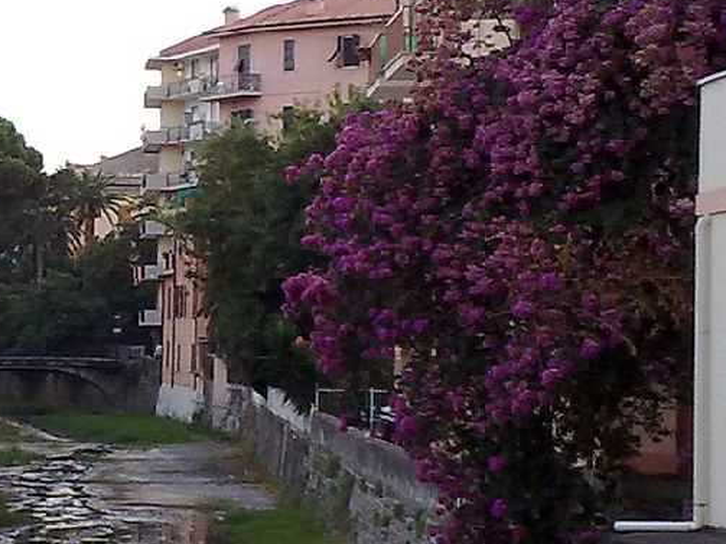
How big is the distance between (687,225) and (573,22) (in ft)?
5.32

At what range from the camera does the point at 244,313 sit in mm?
41075

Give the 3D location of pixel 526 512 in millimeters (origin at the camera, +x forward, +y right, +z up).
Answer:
(16764, 1088, -1629)

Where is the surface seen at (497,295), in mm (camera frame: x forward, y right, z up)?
(16377, 875, -153)

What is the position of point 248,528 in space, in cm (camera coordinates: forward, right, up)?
(3666, -170, -385)

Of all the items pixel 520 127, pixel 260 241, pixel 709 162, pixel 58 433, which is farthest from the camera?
pixel 58 433

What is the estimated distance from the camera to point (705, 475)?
13620 millimetres

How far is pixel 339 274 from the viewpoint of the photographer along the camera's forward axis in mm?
18410

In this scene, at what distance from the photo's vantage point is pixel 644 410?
671 inches

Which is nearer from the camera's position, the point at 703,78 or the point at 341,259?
the point at 703,78

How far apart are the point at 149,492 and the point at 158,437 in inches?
859

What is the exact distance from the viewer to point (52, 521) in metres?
39.1

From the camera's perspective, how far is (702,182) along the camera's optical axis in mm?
13774

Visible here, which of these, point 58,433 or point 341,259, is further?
point 58,433

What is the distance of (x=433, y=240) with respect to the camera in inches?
691

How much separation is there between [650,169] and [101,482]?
34.3 m

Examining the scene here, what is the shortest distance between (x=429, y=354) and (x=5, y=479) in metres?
32.7

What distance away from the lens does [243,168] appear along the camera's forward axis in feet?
125

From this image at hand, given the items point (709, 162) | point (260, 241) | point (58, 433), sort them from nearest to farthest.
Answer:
point (709, 162)
point (260, 241)
point (58, 433)

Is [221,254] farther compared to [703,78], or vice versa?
[221,254]

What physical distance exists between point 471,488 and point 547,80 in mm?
2928

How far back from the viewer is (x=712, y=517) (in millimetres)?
13504

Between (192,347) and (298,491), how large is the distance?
111ft
